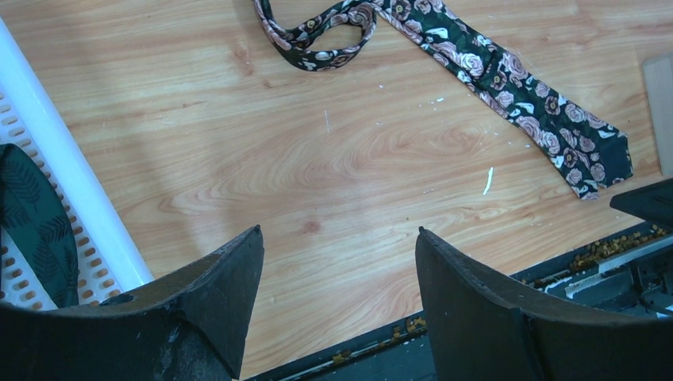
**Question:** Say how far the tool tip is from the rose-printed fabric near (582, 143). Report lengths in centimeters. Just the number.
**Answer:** 41.4

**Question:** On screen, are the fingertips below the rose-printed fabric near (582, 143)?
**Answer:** yes

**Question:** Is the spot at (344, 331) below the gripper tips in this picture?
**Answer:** yes

